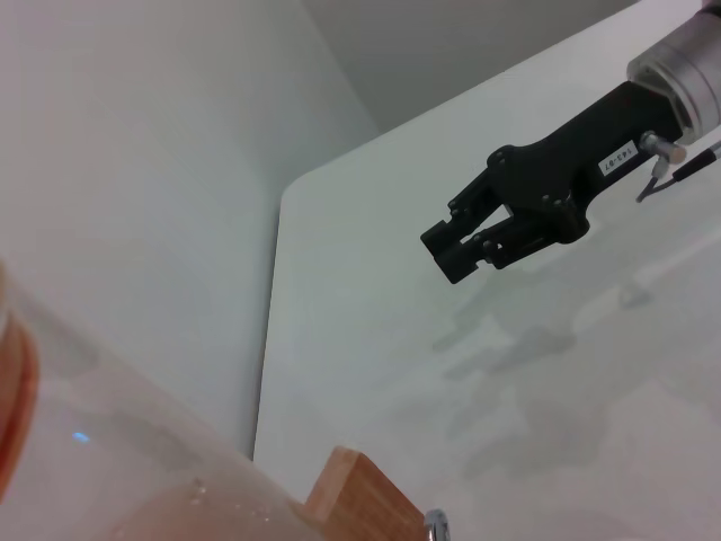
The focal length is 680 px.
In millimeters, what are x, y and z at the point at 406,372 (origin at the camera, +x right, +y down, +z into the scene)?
(34, 64, 442)

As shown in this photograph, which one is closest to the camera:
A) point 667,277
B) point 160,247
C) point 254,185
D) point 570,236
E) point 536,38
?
point 570,236

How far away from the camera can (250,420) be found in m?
0.51

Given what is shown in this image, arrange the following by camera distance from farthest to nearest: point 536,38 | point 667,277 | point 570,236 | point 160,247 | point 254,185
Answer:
point 536,38 → point 254,185 → point 160,247 → point 667,277 → point 570,236

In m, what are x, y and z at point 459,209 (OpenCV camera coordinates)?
(0.052, -0.032, 0.339)

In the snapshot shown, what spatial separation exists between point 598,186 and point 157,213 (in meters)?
0.32

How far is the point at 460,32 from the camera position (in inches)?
37.35

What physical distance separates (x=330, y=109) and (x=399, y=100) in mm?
139

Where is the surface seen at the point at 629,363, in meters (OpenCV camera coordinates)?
(0.145, 0.047, 0.364)

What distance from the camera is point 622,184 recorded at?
446mm

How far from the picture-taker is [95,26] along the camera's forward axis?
1.666 feet

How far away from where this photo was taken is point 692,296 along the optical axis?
37.0cm

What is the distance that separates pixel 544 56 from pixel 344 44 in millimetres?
450

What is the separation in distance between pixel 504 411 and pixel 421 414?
0.05 m

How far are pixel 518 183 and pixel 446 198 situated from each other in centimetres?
20.9

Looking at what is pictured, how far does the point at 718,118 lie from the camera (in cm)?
32.1

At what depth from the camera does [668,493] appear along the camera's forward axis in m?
0.31

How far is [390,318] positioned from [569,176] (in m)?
0.20

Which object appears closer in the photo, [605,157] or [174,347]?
[605,157]

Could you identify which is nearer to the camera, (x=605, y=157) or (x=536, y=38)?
(x=605, y=157)

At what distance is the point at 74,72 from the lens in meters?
0.47

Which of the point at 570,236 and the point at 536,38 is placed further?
the point at 536,38

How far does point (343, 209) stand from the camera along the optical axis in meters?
0.60
